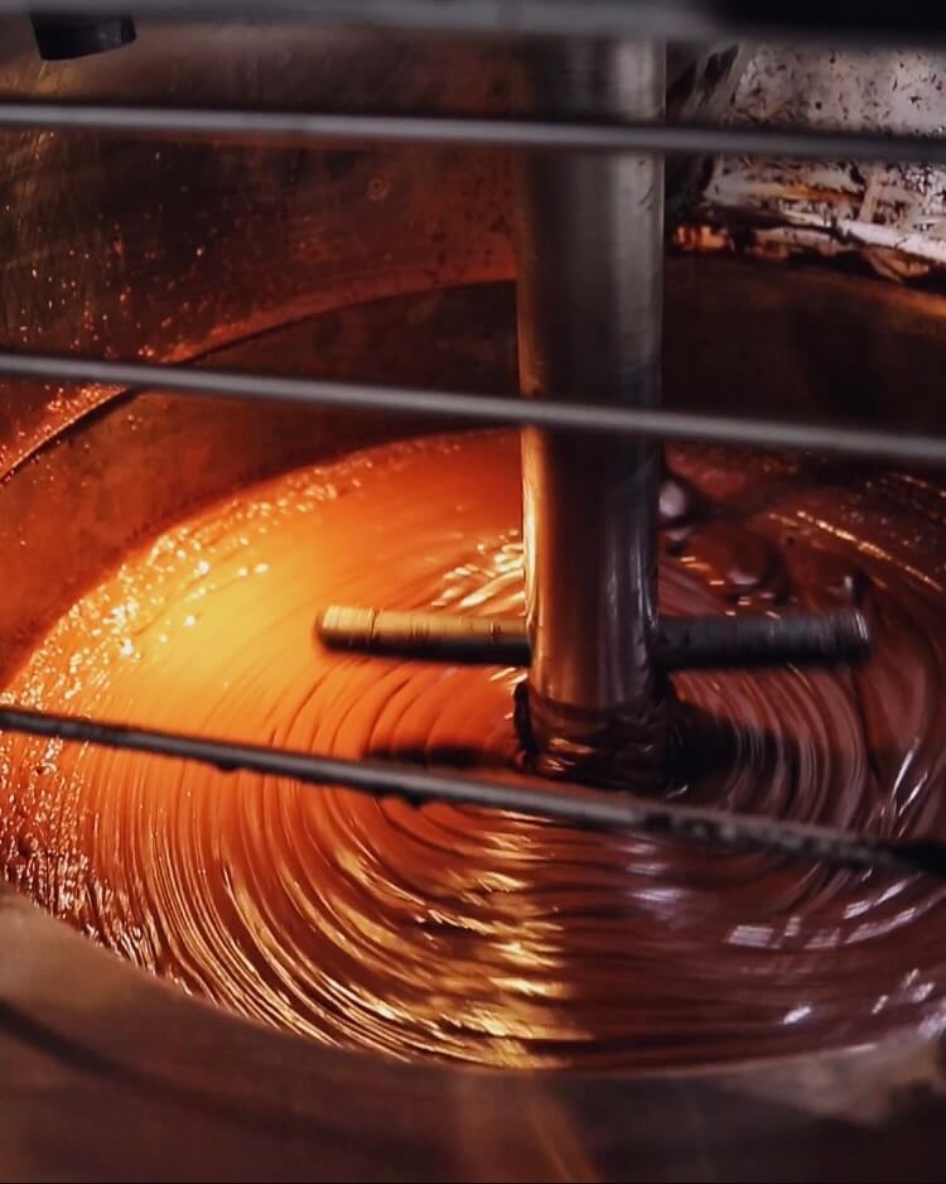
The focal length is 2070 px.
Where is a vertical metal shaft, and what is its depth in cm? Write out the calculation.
Pixel: (593, 364)
Opposite edges: (588, 41), (593, 778)
Apparent size = sqrt((593 - 588)^2 + (778 - 41)^2) = 737 px
Actual size: about 31.0 cm
Distance from the camera = focal length * actual size / apparent size = 2070 * 31.0 / 737 = 87.1 cm
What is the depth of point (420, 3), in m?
0.61
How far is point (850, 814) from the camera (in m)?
1.01
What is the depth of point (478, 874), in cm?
98.9
